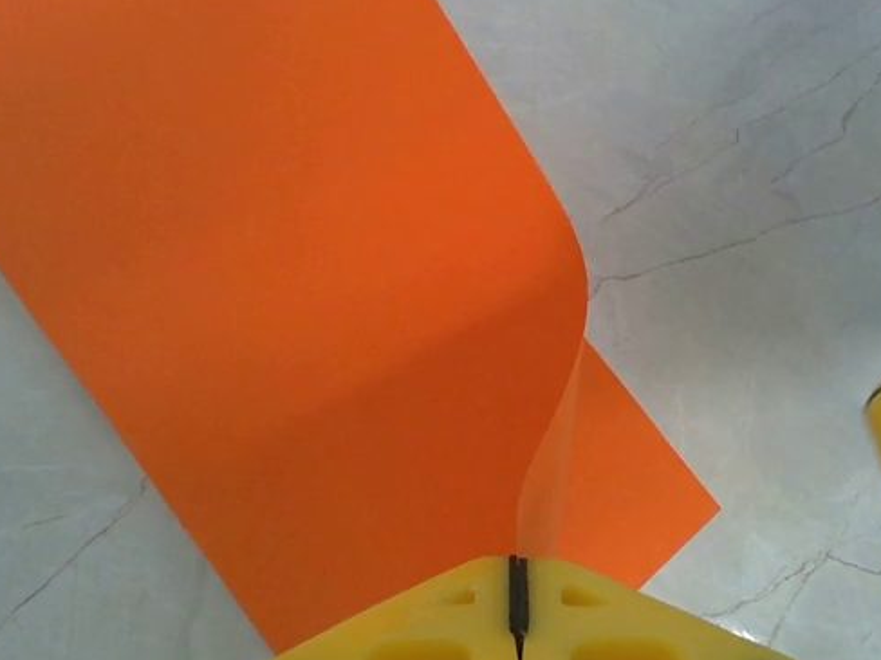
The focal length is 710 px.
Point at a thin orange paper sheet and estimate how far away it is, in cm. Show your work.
Location: (239, 166)
Edges: (80, 376), (504, 115)
Apparent span = sqrt((504 - 80)**2 + (376 - 115)**2) = 498 px
Physical span ~ 11.4 cm
Depth = focal length * physical span / apparent span = 710 * 11.4 / 498 = 16.3 cm
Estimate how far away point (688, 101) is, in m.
0.195
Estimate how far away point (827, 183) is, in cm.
19.8
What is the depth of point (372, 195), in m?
0.169
